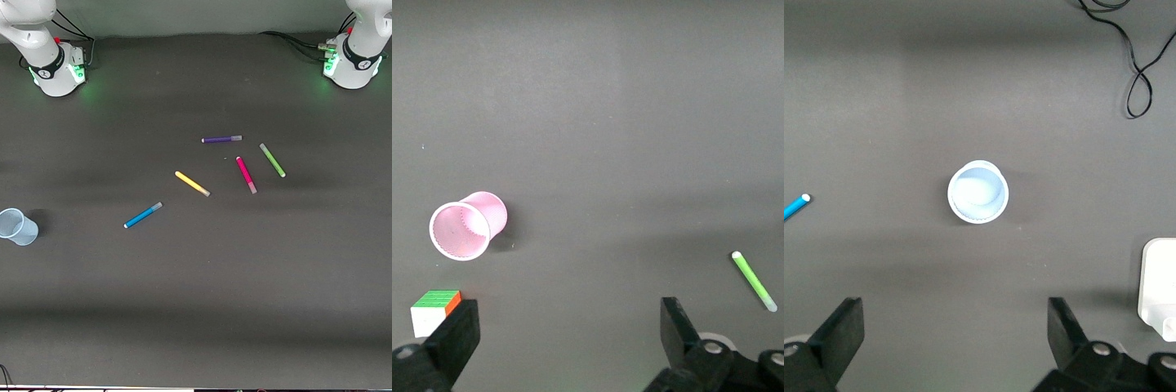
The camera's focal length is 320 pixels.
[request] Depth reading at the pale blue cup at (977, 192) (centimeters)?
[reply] 56.4
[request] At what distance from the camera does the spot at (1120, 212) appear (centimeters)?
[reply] 57.9
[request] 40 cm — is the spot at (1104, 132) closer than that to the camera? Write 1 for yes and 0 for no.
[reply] 0
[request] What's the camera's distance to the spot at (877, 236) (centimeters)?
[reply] 58.6
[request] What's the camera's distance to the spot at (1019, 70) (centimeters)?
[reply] 53.7
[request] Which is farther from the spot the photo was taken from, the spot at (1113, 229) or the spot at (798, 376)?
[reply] spot at (1113, 229)
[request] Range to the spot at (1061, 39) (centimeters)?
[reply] 52.9
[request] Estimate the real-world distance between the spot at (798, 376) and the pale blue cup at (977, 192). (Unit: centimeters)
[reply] 48.4
